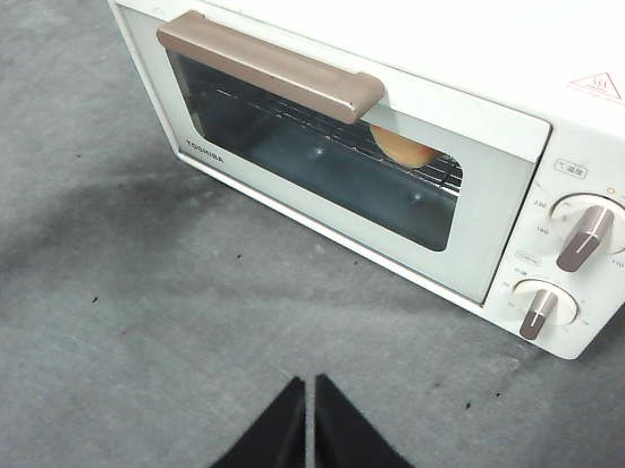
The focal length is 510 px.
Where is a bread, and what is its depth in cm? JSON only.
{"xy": [410, 153], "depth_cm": 31.8}
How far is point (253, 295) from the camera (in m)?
0.417
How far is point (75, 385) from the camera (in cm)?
38.7
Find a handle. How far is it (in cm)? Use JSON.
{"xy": [341, 95], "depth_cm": 24.3}
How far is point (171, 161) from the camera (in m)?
0.510
